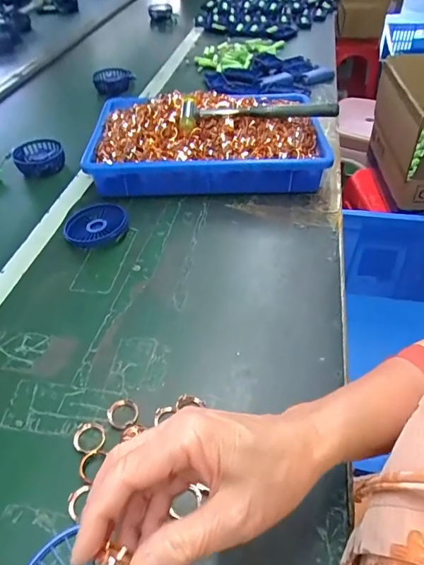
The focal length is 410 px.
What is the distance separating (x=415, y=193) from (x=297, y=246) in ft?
1.613

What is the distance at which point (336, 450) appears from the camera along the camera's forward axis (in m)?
0.241

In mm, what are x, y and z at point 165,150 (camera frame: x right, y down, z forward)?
(-71, -198, 610)

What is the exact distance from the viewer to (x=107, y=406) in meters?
0.391

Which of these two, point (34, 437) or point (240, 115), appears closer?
point (34, 437)

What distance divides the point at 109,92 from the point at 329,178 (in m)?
0.628

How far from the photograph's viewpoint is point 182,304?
481mm

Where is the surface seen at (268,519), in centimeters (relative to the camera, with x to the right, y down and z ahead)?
(3.0, 12.7, 21.7)

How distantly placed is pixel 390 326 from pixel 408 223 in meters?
0.271

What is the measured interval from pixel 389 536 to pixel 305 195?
1.590 feet

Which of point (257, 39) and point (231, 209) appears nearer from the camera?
point (231, 209)

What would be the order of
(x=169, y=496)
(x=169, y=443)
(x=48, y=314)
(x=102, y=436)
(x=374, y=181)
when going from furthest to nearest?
(x=374, y=181) > (x=48, y=314) > (x=102, y=436) > (x=169, y=496) > (x=169, y=443)

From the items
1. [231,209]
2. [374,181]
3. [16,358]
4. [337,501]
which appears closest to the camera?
[337,501]

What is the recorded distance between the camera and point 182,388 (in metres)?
0.403

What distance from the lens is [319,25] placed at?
128.0cm

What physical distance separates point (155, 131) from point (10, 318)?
0.353 meters

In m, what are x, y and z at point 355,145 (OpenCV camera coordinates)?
(0.437, -0.418, 1.235)

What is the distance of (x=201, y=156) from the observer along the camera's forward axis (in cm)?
60.3

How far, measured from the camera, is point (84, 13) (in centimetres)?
160.8

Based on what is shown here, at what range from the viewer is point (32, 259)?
54.3 cm

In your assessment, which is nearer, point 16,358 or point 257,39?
point 16,358

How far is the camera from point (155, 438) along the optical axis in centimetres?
22.9

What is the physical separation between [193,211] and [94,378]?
294 millimetres
